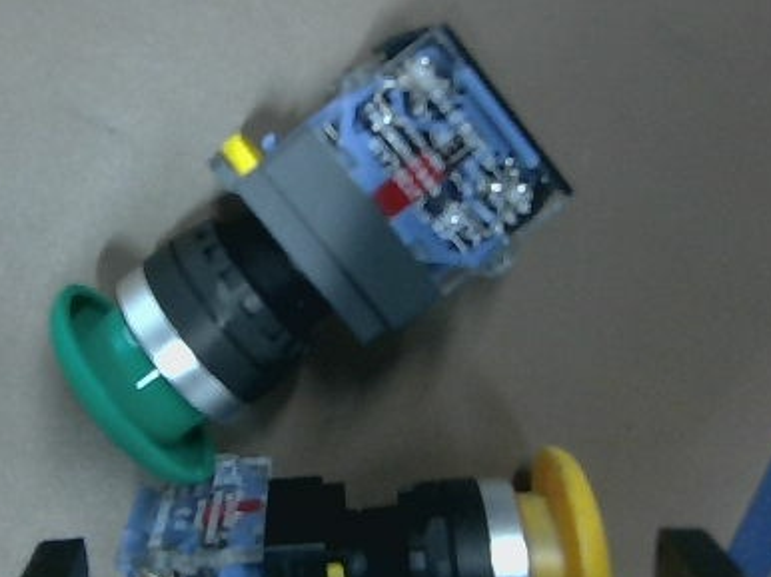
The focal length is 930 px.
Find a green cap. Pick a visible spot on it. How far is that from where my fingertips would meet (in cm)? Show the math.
Where the fingertips would meet: pixel (365, 555), depth ≈ 16.0 cm
Green cap: pixel (134, 404), depth ≈ 14.5 cm
Ahead = object depth - fingertip depth = 14.5 - 16.0 = -1.5 cm
Right of the fingertips ≈ -3.7 cm
Down from the fingertips ≈ -2.9 cm
Distance = sqrt(ahead^2 + right^2 + down^2) = sqrt((-1.5)^2 + (-3.7)^2 + (-2.9)^2) = 4.9 cm
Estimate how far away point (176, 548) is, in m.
0.147
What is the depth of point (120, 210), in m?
0.171
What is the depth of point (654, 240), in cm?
16.9
